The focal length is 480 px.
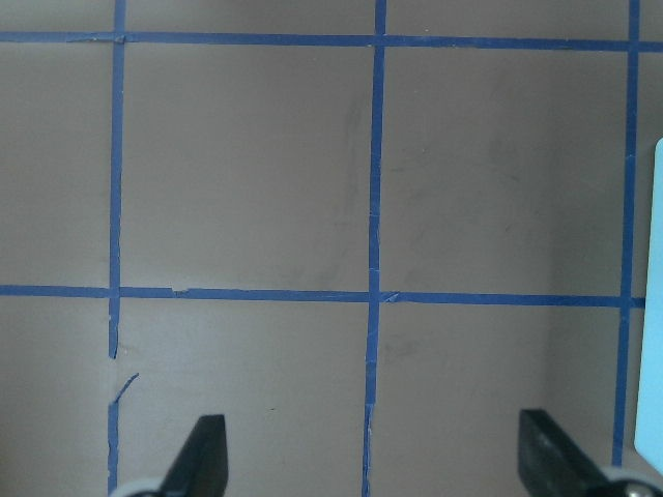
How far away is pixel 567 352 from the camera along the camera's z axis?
0.456 metres

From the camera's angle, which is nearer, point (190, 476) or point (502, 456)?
point (190, 476)

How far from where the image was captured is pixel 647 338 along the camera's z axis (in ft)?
1.461

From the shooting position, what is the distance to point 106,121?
45.1 cm

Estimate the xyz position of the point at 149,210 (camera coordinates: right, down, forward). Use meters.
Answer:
(-0.173, -0.036, 0.454)

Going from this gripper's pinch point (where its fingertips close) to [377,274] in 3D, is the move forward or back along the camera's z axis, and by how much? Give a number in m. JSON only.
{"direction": "forward", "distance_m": 0.294}

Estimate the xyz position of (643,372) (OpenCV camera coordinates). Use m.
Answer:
(0.290, 0.116, 0.448)

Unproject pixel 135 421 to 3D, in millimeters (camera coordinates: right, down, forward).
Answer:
(-191, 167, 463)

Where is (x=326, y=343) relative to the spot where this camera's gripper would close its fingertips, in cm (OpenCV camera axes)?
(-1.8, 3.2, 29.7)

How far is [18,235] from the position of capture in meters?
0.456

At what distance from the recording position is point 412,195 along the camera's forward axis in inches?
17.76

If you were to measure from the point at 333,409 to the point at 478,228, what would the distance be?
0.722ft

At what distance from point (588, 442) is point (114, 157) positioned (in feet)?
1.725

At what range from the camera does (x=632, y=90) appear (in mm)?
445

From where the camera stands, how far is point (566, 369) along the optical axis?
1.499 feet

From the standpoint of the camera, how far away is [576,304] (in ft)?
1.490

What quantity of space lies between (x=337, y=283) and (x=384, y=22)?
0.246m

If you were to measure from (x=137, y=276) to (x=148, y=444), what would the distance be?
0.533ft

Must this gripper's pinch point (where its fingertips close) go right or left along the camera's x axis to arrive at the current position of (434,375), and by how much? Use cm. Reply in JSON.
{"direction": "right", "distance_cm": 8.4}

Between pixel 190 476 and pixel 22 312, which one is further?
pixel 22 312

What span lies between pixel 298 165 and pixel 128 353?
242mm

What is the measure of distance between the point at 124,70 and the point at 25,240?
0.187m

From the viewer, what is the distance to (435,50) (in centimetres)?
44.5

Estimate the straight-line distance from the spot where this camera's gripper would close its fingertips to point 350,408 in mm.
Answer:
315
